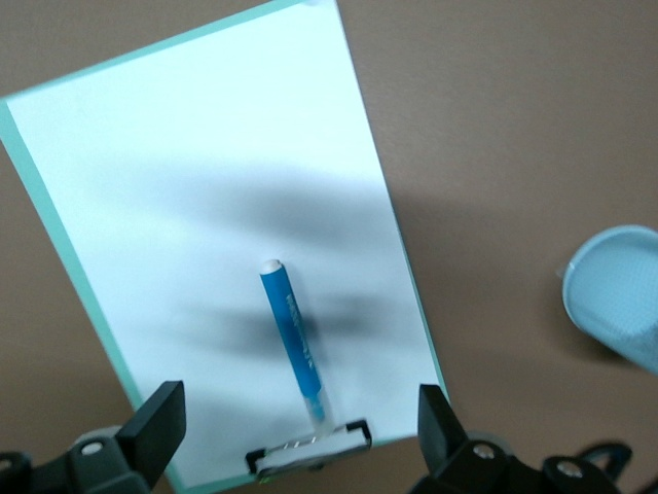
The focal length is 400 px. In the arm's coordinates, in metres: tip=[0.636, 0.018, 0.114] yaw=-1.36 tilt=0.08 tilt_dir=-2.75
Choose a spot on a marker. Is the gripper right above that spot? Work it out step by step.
Marker: pixel (293, 344)
Going straight down, the gripper lands at: (311, 304)
Error right in the image: about -0.012 m
Error up in the image: about -0.024 m
Image right, in the arm's axes = (cos(yaw), sin(yaw)) = (cos(-1.36), sin(-1.36)) = (0.209, -0.978)
Image up, in the arm's axes = (-sin(yaw), cos(yaw)) = (0.978, 0.209)
Move = error right * image right + error up * image up = -0.012 * (0.209, -0.978) + (-0.024) * (0.978, 0.209) = (-0.026, 0.007) m
New position = tip + move = (0.636, 0.018) + (-0.026, 0.007) = (0.610, 0.025) m
Distance to move = sqrt((-0.026)^2 + 0.007^2) = 0.027 m
Lined up (within 0.02 m)? 0.027 >= 0.02, so no
